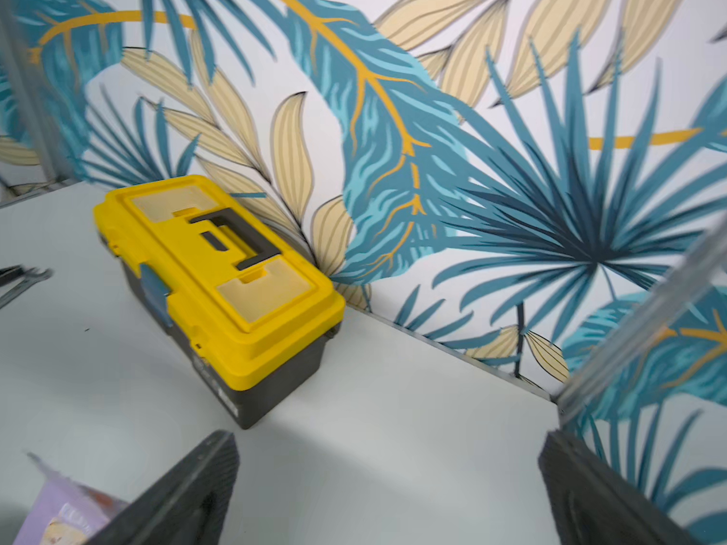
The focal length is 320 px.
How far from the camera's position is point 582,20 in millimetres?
355

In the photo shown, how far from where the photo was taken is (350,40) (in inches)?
18.01

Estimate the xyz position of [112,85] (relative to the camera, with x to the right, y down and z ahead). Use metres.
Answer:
(-0.467, -0.328, 0.638)

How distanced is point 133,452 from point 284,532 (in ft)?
0.679

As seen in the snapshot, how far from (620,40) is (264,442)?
655 millimetres

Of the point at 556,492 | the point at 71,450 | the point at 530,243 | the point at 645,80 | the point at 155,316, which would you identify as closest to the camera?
the point at 556,492

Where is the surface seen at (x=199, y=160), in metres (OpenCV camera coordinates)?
(-0.317, -0.207, 0.658)

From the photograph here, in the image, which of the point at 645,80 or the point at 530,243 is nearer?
the point at 645,80

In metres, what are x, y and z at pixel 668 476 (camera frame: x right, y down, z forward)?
(0.383, 0.239, 0.383)

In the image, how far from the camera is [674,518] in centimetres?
36.0

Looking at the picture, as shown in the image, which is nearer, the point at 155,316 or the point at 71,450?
the point at 71,450

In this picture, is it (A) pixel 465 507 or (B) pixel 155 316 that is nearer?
(A) pixel 465 507

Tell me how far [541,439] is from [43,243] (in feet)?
3.106

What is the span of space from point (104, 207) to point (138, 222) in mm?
81

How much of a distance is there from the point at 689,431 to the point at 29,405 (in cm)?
82.4

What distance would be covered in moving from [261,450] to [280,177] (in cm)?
41.9

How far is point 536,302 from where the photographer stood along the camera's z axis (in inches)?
22.06

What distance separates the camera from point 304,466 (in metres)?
0.453

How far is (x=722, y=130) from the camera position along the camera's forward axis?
0.356 metres

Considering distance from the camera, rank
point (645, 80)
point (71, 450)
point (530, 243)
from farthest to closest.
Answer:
point (530, 243)
point (71, 450)
point (645, 80)

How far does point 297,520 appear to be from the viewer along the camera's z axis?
41.1 cm

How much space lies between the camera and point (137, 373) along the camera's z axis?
0.499 m

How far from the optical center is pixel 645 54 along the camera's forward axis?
1.146 feet
